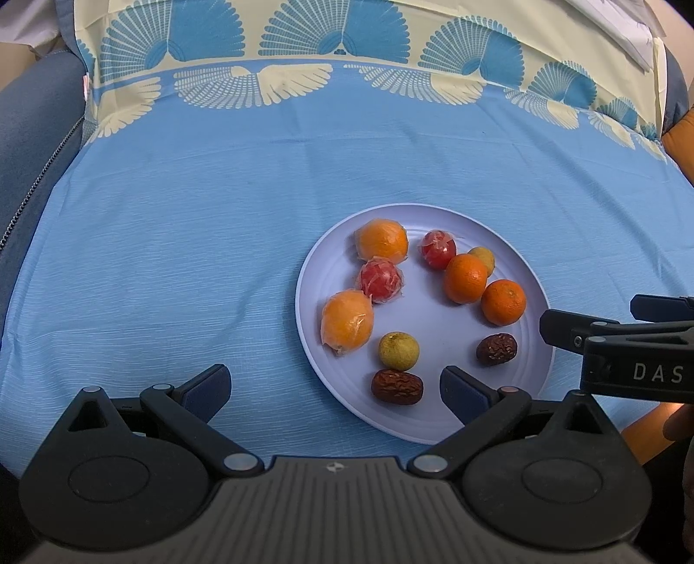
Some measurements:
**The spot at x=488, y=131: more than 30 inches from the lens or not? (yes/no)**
No.

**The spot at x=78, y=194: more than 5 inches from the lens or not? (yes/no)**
Yes.

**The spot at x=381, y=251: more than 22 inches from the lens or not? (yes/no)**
No.

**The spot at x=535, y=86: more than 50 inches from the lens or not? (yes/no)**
No.

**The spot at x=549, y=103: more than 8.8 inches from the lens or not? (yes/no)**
Yes.

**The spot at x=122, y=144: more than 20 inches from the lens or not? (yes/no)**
No.

